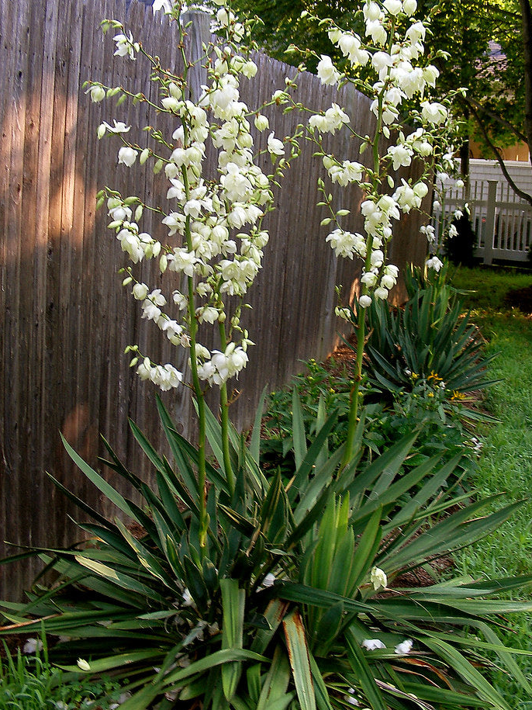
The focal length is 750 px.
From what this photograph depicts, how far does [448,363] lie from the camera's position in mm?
5382

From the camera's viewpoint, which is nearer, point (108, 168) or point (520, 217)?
point (108, 168)

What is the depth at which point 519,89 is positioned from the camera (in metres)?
11.2

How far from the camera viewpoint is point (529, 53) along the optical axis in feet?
29.5

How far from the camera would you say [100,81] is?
295 cm

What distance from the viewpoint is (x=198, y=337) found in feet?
13.1

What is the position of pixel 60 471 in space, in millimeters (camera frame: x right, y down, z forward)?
(-815, 460, 2970)

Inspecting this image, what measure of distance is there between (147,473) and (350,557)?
1540 mm

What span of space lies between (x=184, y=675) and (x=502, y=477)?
2.63 m

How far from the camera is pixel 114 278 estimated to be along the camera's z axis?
321 cm

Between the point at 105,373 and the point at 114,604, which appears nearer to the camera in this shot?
the point at 114,604

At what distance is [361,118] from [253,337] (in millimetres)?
2840

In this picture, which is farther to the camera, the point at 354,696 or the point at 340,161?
the point at 340,161

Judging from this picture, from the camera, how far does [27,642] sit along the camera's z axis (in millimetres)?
2612

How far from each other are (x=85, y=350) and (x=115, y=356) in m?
0.23

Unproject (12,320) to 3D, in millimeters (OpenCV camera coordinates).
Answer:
(-891, -122, 2628)

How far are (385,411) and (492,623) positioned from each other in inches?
85.2

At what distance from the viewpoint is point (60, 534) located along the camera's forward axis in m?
3.02

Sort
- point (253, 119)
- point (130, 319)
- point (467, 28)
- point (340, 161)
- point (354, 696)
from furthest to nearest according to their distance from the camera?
1. point (467, 28)
2. point (340, 161)
3. point (253, 119)
4. point (130, 319)
5. point (354, 696)

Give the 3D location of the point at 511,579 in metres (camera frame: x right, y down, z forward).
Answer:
(0.92, 0.84, 2.80)

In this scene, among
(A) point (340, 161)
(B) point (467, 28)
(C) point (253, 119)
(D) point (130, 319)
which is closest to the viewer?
(D) point (130, 319)

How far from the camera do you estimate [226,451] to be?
8.60 ft

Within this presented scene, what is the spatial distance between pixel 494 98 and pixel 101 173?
1013 cm
